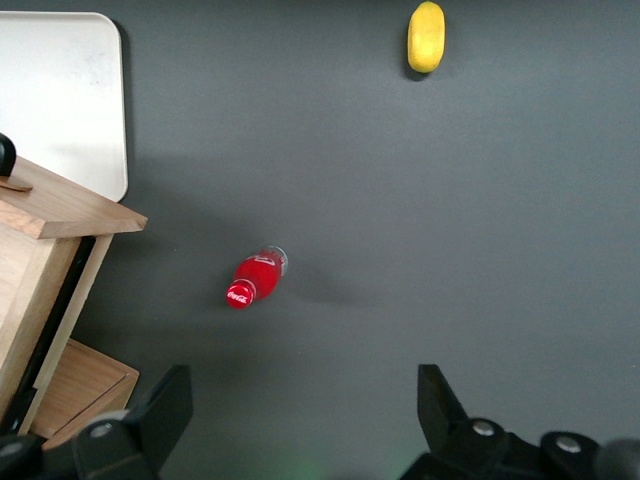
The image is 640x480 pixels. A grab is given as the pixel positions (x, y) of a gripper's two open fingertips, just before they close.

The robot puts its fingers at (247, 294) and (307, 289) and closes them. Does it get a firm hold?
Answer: No

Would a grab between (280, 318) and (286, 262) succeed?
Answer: No

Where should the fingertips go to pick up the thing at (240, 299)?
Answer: [[214, 292], [277, 288]]

